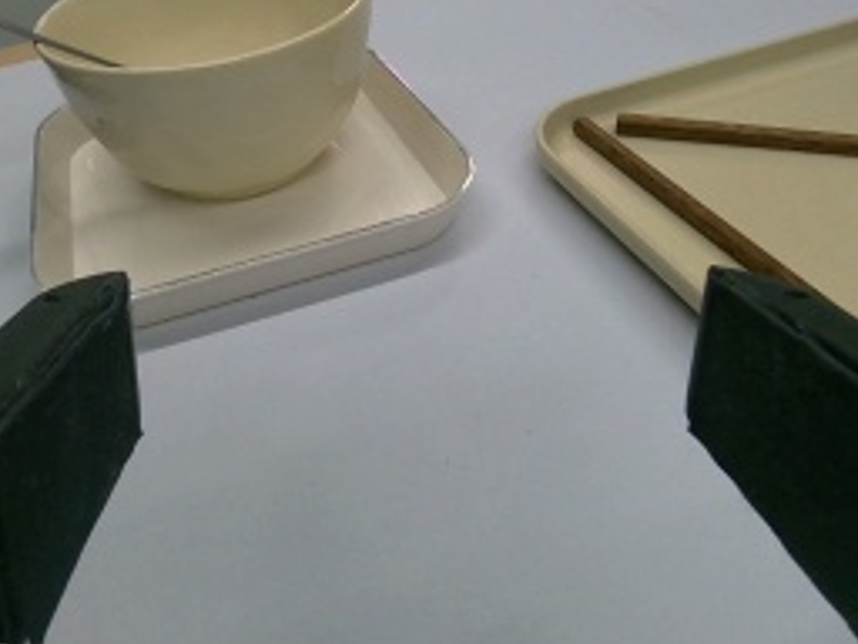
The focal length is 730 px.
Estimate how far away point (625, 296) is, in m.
0.216
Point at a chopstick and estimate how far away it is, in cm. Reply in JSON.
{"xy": [651, 125], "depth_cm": 27.3}
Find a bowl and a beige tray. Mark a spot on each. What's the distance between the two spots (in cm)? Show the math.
Bowl: pixel (226, 25), depth ~ 31.2 cm
Beige tray: pixel (206, 233), depth ~ 26.0 cm
Gap in the image plane ~ 9.2 cm
Depth gap = 31.2 - 26.0 = 5.2 cm
Total distance = sqrt(gap in the image plane**2 + depth gap**2) = sqrt(9.2**2 + 5.2**2) = 10.6 cm
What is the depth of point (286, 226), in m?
0.258
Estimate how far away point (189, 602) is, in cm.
16.0
